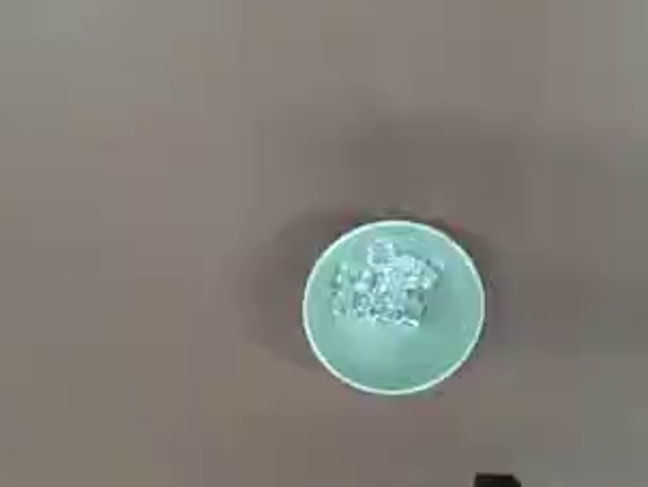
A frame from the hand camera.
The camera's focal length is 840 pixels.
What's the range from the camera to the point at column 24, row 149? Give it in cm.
About 58.2 centimetres
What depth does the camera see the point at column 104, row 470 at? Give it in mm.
About 634 millimetres
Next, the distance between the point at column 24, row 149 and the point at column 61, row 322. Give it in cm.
About 13.1 centimetres
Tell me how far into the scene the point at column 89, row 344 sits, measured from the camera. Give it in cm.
About 61.3 centimetres
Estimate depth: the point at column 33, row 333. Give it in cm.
About 61.0 centimetres
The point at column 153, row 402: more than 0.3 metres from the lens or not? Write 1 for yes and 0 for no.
1
